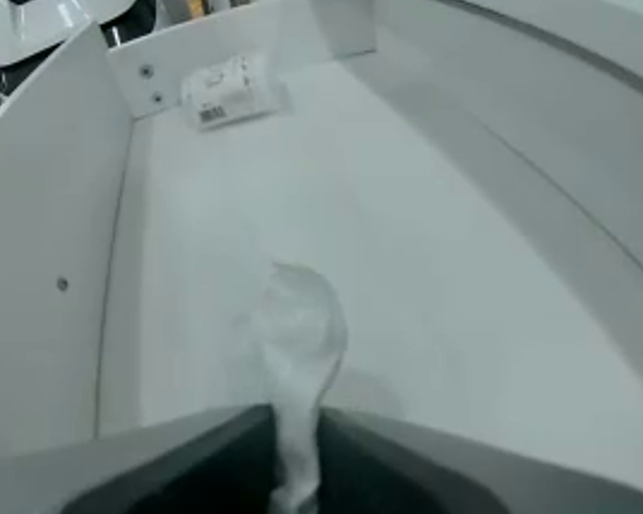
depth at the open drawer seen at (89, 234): 20.5 cm
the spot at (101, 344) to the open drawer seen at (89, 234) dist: 7.2 cm
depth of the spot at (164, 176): 27.7 cm
